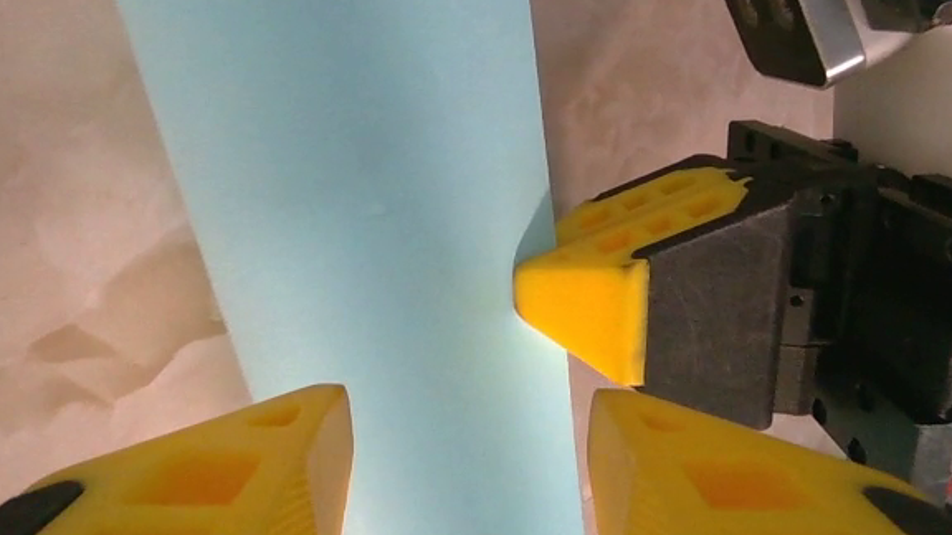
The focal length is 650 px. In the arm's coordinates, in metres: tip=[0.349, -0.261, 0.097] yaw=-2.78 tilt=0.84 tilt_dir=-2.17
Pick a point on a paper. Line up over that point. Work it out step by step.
Paper: at (341, 81)
Going straight down, the gripper lands at: (240, 322)
Error right in the picture ≈ 0.020 m
Error up in the picture ≈ 0.058 m
Picture right, in the arm's axes = (cos(yaw), sin(yaw)) = (cos(-2.78), sin(-2.78)) = (-0.935, -0.354)
Picture up, in the arm's axes = (-sin(yaw), cos(yaw)) = (0.354, -0.935)
Move = error right * picture right + error up * picture up = 0.020 * (-0.935, -0.354) + 0.058 * (0.354, -0.935) = (0.002, -0.061) m
Target = tip + move = (0.349, -0.261) + (0.002, -0.061) = (0.351, -0.322) m
Distance to move = sqrt(0.002^2 + (-0.061)^2) = 0.061 m
Lined up before moving (within 0.02 m)? 0.061 >= 0.02, so no
